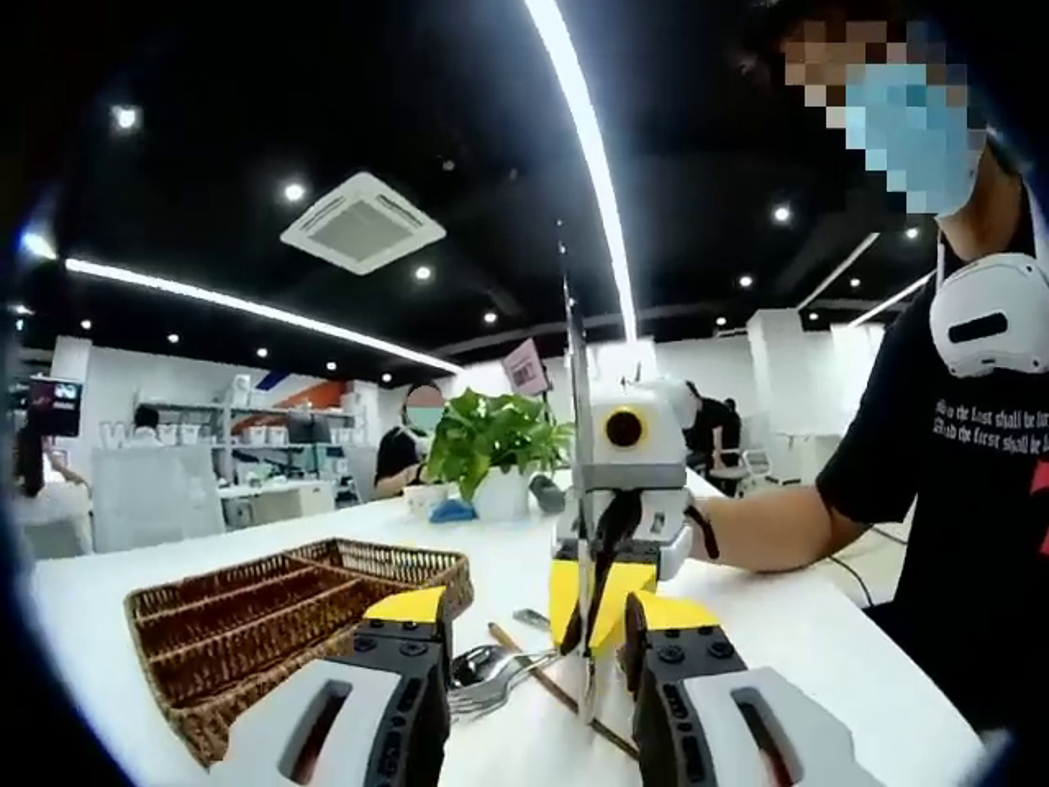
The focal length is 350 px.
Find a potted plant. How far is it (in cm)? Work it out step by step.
Location: (494, 441)
Opposite edges: (460, 493), (528, 399)
Span in the image = √((528 − 460)² + (493 − 399)²) = 116 px
Physical span ≈ 25.3 cm
Depth = focal length × physical span ÷ span in the image = 350 × 25.3 ÷ 116 = 76.3 cm
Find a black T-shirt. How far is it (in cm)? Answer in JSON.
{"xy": [399, 451], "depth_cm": 150.2}
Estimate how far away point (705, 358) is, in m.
4.598
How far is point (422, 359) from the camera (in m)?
5.088
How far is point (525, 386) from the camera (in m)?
2.269
